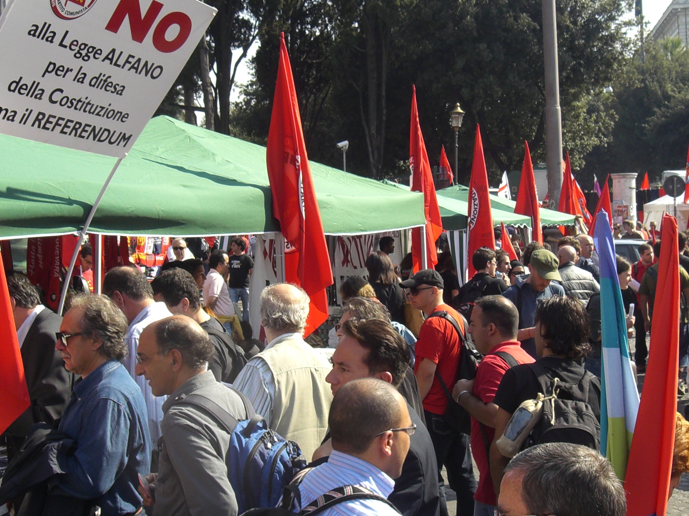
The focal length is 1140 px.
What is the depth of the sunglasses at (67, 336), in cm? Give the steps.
Opposite edges: (55, 333), (83, 333)
Real size ≈ 8.8 cm
Size in the image = 83 - 55 = 28 px
Depth = focal length * real size / size in the image = 1140 * 8.8 / 28 = 358.3 cm
